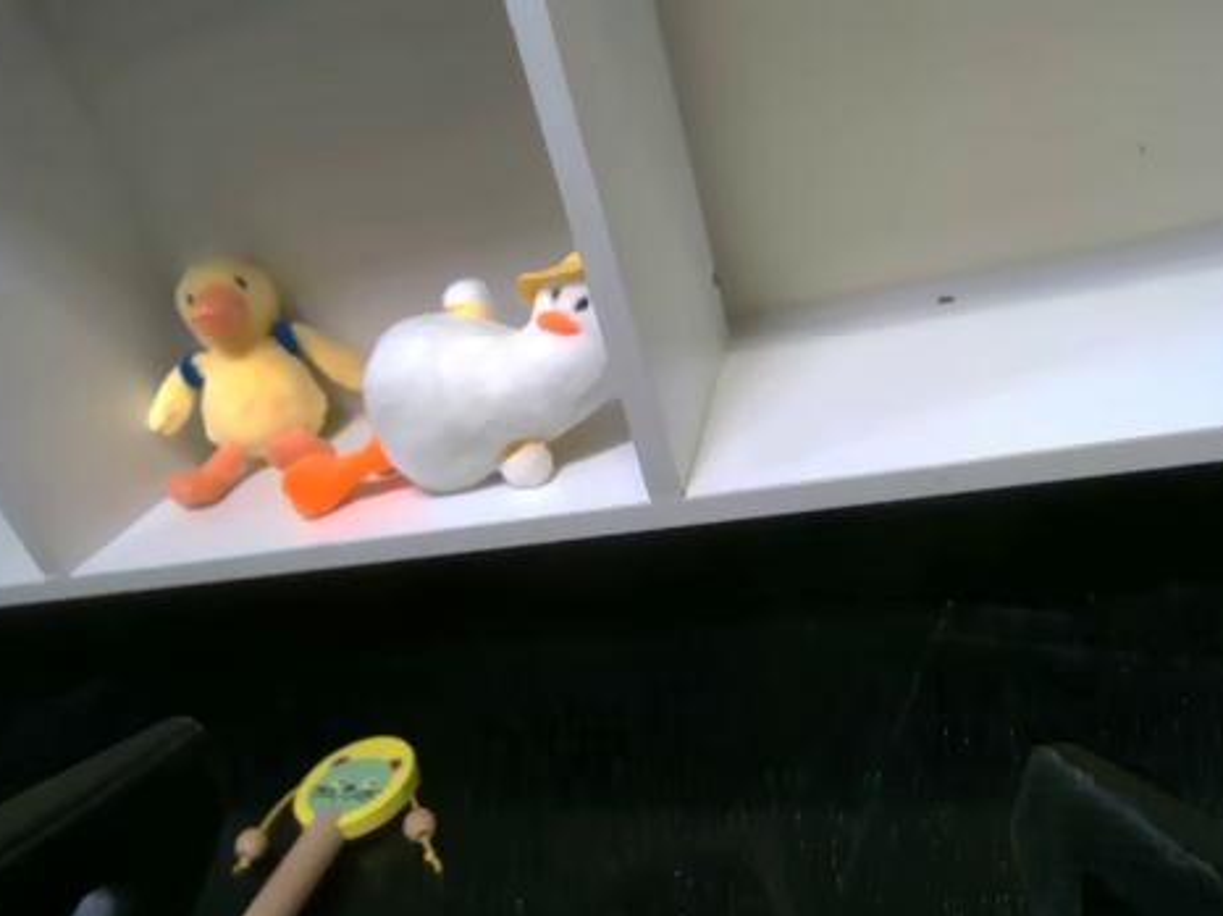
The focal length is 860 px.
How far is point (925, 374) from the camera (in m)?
0.309
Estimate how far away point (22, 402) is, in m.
0.357
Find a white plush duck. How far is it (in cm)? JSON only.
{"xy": [484, 384], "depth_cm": 30.7}
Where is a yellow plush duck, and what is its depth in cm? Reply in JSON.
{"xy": [261, 395], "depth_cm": 39.4}
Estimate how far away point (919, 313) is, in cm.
35.2
